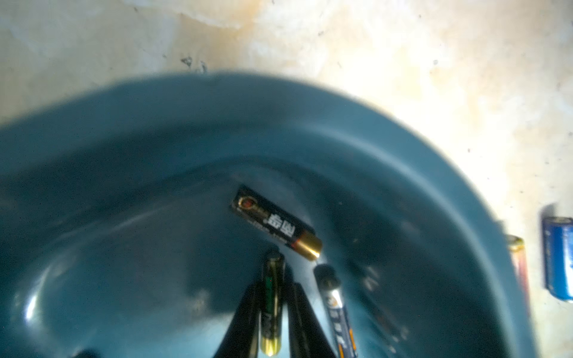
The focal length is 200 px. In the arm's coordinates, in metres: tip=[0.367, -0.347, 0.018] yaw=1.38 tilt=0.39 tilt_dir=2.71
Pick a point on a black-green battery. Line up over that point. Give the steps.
Black-green battery: at (272, 303)
Going straight down, the gripper lands at: (279, 292)
Error right in the picture ≈ -0.004 m
Error up in the picture ≈ 0.000 m
Picture right, in the arm's axes = (cos(yaw), sin(yaw)) = (cos(1.38), sin(1.38)) = (0.190, 0.982)
Picture up, in the arm's axes = (-sin(yaw), cos(yaw)) = (-0.982, 0.190)
Move = error right × picture right + error up × picture up = -0.004 × (0.190, 0.982) + 0.000 × (-0.982, 0.190) = (-0.001, -0.004) m
Target = tip + move = (0.367, -0.347) + (-0.001, -0.004) = (0.366, -0.351) m
Distance to move = √((-0.001)² + (-0.004)²) = 0.004 m
Already lined up (within 0.02 m)? 0.004 < 0.02, so yes
